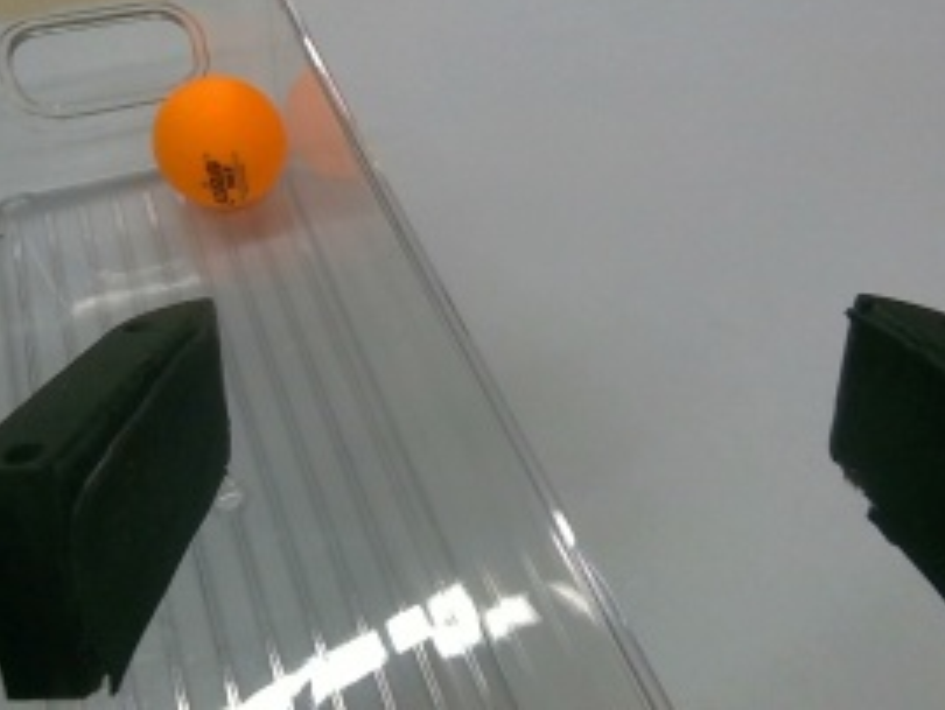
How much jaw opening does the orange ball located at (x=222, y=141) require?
roughly 0.038 metres
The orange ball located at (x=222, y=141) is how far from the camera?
roughly 0.222 metres
